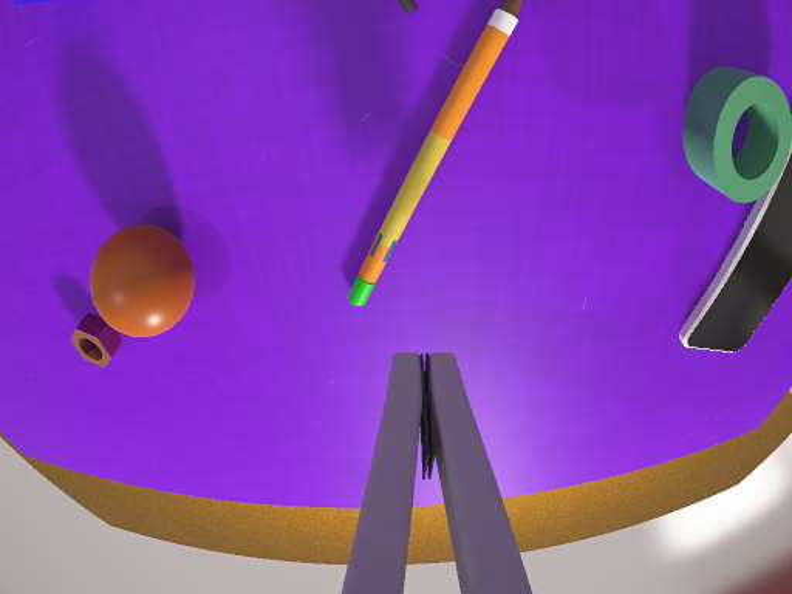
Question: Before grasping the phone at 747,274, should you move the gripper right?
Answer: Yep

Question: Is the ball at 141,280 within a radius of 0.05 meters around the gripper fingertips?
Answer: Nope

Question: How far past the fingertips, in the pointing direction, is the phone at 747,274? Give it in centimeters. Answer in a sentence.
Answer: Moving straight along its axis, the tool tip reaches the level of the phone at 747,274 after 3 centimeters.

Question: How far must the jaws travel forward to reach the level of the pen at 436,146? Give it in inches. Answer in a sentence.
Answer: Counting only the direction the gripper points, the pen at 436,146 is ahead of the jaw tips by 1 inch.

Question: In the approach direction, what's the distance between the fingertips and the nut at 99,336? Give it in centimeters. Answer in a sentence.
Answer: The along-axis distance from the fingertips to the nut at 99,336 works out to 2 centimeters.

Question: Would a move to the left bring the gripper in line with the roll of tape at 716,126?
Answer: Nope

